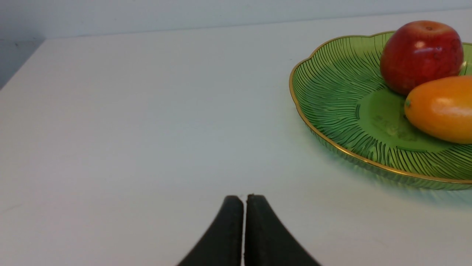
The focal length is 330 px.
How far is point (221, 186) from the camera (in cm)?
29.4
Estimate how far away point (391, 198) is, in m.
0.278
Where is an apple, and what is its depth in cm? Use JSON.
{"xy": [420, 55], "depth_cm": 33.4}
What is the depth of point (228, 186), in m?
0.294
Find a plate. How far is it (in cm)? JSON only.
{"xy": [331, 107], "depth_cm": 36.2}
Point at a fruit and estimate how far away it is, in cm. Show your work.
Pixel: (443, 108)
Endpoints: (437, 79), (437, 138)
Span in pixels = 138 − 79 = 59 px
Real span ≈ 5.5 cm
Depth = focal length × real span ÷ span in pixels = 330 × 5.5 ÷ 59 = 30.8 cm
